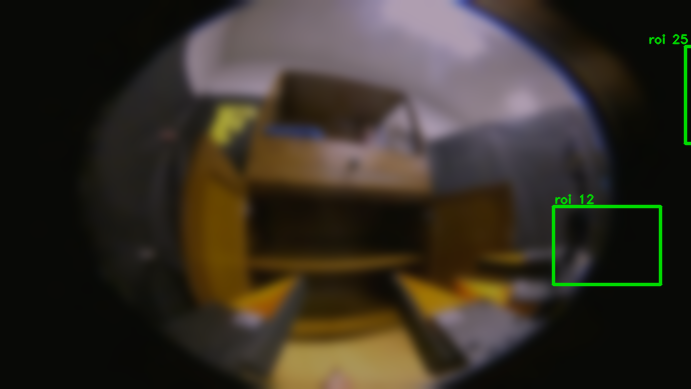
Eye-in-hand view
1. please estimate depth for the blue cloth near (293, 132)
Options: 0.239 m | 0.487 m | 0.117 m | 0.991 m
0.487 m
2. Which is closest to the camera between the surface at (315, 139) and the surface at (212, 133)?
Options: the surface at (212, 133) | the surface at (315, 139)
the surface at (315, 139)
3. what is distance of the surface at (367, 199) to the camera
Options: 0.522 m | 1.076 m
0.522 m
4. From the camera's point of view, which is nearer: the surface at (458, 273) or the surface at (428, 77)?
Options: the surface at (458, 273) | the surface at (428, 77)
the surface at (458, 273)
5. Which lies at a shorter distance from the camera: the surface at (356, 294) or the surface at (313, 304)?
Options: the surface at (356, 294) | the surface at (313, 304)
the surface at (313, 304)
